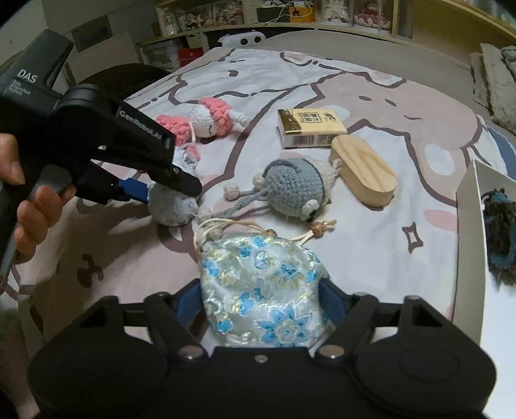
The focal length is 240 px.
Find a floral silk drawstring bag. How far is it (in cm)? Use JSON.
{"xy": [261, 286], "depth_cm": 12.2}
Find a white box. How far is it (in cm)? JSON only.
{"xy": [467, 232], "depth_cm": 15.3}
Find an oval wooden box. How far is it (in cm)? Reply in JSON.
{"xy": [362, 169], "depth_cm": 21.5}
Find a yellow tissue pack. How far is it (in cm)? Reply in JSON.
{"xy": [309, 127], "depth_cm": 25.0}
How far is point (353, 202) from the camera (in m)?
0.213
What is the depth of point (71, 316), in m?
0.149
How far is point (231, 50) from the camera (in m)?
0.521
